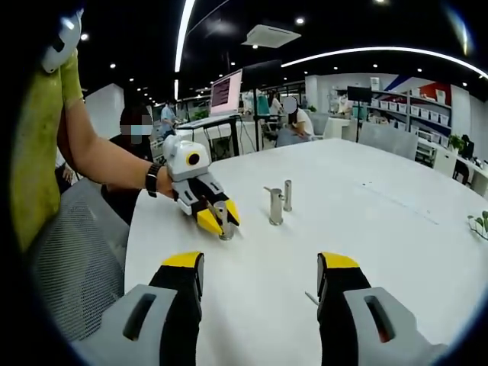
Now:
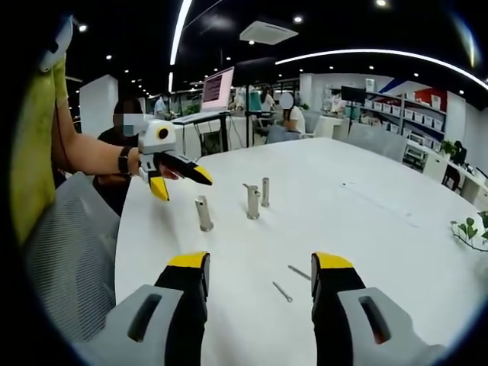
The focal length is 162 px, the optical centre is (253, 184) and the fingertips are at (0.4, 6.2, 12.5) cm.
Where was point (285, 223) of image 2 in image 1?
[309, 226]
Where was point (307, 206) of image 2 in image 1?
[329, 208]
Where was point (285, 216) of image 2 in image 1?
[306, 218]
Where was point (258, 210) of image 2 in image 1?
[281, 215]
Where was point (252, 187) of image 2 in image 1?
[275, 191]
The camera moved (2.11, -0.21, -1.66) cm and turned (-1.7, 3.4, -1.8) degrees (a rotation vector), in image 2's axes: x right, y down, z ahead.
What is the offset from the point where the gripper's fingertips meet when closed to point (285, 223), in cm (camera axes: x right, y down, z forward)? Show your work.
In image 1: (309, 226)
Lens distortion: too large to triangulate
Estimated depth ≈ 29.9 cm
Right of the camera ≈ 6.1 cm
Down from the camera ≈ 7.4 cm
From the fingertips = (right, down, depth) - fingertips = (6.1, 7.4, 29.9) - (0.4, 6.2, 12.5) = (5.7, 1.2, 17.4) cm
Would closing now pinch that exact spot? no
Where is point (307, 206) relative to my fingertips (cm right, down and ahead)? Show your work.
In image 1: (329, 208)
Lens distortion: too large to triangulate
Estimated depth ≈ 34.3 cm
Right of the camera ≈ 11.9 cm
Down from the camera ≈ 4.8 cm
From the fingertips = (right, down, depth) - fingertips = (11.9, 4.8, 34.3) - (0.4, 6.2, 12.5) = (11.5, -1.4, 21.8) cm
Would closing now pinch that exact spot? no
